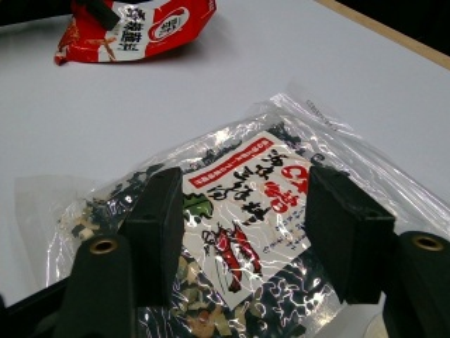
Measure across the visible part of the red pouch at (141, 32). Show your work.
Physical span ≈ 17.4 cm
Edge pixels: (65, 32), (200, 32)
Apparent span = 200 - 65 = 135 px
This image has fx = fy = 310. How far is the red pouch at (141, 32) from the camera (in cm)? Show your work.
Distance = focal length * physical span / apparent span = 310 * 17.4 / 135 = 40.0 cm
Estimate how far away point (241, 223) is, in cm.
19.9
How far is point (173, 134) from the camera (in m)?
0.292
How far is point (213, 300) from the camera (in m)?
0.166
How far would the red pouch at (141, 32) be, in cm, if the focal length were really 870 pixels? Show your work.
Distance = focal length * physical span / apparent span = 870 * 17.4 / 135 = 112.1 cm
